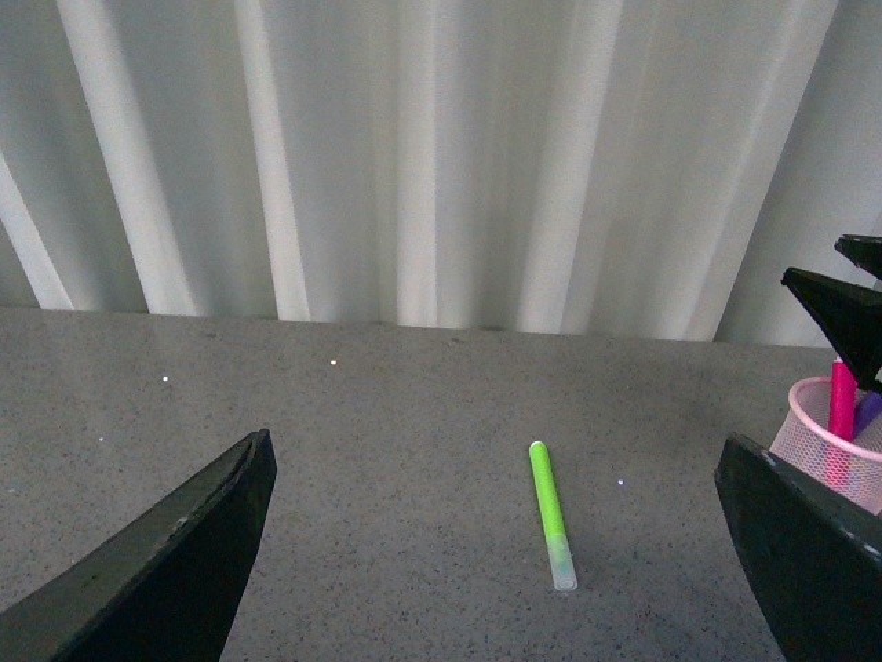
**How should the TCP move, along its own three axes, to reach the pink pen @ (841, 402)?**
26.4 cm right, 15.3 cm down and 22.2 cm forward

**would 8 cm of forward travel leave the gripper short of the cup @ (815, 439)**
yes

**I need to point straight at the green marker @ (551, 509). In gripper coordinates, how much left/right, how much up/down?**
7.5 cm right and 24.7 cm down

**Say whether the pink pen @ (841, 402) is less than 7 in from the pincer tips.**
no

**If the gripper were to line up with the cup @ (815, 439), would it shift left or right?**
right

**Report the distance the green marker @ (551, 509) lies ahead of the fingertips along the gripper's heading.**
21.6 cm

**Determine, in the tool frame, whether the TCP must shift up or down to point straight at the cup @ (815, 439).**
down

